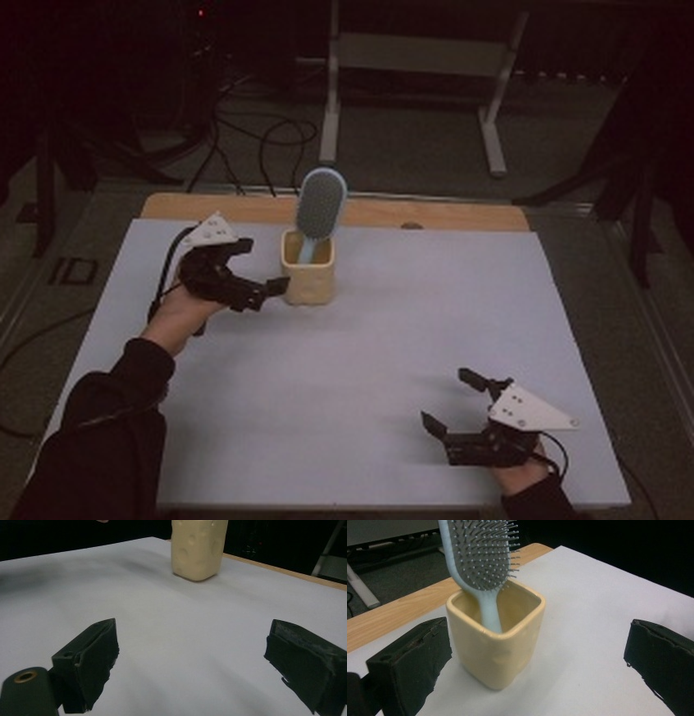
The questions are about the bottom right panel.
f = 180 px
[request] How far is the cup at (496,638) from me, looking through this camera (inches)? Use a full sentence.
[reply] The distance from the camera to the cup at (496,638) is 5.9 in.
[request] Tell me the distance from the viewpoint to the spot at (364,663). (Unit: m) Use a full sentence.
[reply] In camera coordinates, the spot at (364,663) has a depth of 0.233 m.
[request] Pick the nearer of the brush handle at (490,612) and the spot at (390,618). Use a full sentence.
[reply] Between the spot at (390,618) and the brush handle at (490,612), the nearer to the camera turns out to be the brush handle at (490,612).
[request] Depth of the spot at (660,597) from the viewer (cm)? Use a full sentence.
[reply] From where the picture was taken, the spot at (660,597) is about 43.1 cm away.
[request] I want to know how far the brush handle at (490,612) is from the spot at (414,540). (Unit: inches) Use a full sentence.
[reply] The Euclidean distance from the brush handle at (490,612) to the spot at (414,540) measures 82.5 in.
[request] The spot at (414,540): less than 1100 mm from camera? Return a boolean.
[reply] false
